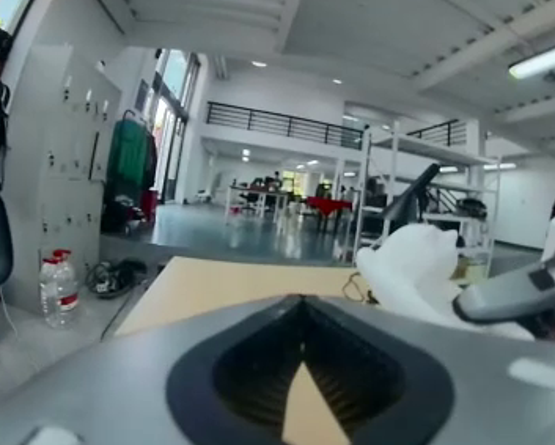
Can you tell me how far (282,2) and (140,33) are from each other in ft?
5.68

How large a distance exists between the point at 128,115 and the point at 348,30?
2703 millimetres

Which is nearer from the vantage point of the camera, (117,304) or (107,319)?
(107,319)

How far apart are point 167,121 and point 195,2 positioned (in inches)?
135.12

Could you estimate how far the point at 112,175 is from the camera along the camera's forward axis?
243.8 centimetres

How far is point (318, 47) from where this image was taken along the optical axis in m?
2.27

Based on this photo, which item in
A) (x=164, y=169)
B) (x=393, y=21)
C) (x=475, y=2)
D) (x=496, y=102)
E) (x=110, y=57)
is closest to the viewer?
(x=475, y=2)

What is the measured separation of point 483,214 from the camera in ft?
7.98

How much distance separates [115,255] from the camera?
236.4 centimetres

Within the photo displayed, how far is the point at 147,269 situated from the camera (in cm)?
230.8

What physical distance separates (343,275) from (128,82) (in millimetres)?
3317

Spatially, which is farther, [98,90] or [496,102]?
[496,102]

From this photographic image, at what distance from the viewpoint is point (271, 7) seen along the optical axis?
1679 mm

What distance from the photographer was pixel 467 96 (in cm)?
253.0

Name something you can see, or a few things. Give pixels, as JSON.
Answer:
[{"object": "dish", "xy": [419, 264]}]

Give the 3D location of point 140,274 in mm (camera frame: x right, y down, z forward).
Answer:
(-1334, 534, 2186)

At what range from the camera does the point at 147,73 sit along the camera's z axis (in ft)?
9.35

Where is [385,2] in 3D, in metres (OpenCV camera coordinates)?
(0.909, -1.859, 1.356)
